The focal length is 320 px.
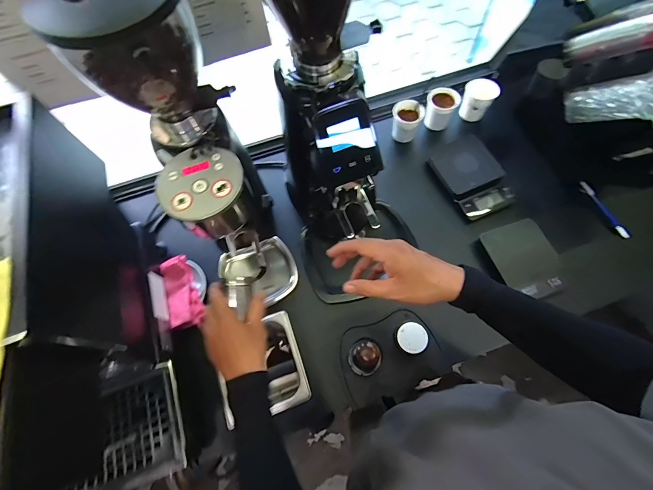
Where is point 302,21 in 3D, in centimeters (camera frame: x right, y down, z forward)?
(-2.9, -26.3, 37.2)

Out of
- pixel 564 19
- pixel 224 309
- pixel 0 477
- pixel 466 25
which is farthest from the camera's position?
pixel 466 25

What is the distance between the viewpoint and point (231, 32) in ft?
1.77

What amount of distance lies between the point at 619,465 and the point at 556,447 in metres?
0.04

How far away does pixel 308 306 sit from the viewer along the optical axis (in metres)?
0.66

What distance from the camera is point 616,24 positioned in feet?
1.77

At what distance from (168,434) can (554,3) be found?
1.04 metres

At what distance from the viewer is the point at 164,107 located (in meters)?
0.42

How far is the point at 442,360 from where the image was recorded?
61.6cm

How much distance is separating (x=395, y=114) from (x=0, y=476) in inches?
31.89

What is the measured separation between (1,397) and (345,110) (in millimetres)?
479

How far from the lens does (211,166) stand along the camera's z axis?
453 millimetres

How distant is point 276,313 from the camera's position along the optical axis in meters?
0.66

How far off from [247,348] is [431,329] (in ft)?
1.22

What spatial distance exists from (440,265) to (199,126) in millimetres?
408

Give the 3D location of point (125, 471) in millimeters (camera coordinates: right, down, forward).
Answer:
(-310, 349, 488)

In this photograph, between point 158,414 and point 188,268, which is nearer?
point 158,414

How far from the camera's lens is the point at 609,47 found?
56.8 cm

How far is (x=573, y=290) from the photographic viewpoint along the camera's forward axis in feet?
2.10

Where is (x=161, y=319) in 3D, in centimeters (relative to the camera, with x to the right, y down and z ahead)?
(-31.9, 14.4, 61.2)

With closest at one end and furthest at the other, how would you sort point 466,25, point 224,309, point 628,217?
point 224,309
point 628,217
point 466,25

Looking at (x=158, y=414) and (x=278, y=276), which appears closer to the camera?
(x=158, y=414)
